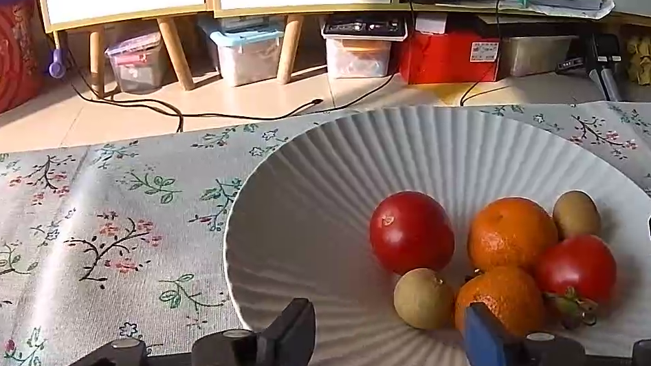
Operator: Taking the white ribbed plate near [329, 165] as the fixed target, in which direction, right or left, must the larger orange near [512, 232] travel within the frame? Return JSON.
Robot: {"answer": "left"}
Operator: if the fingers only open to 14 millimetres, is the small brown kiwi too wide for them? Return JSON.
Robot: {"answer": true}
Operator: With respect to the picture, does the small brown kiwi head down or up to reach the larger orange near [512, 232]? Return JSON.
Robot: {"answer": "up"}
